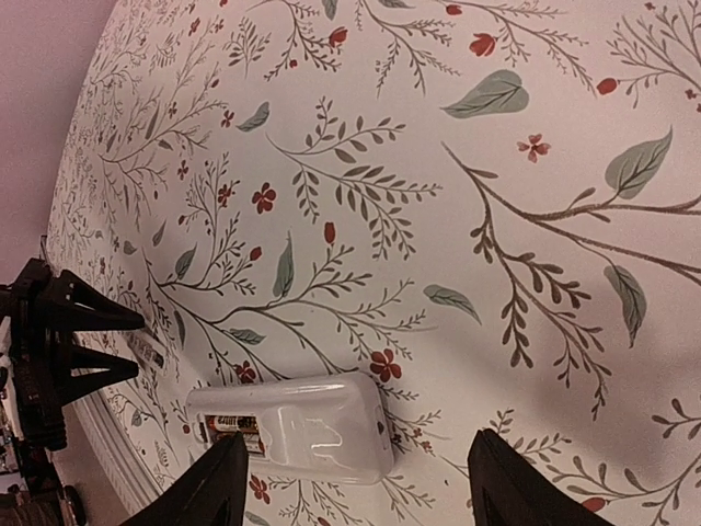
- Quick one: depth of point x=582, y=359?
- 10.7 cm
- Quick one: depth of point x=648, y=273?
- 9.5 cm
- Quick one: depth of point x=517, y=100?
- 12.1 cm
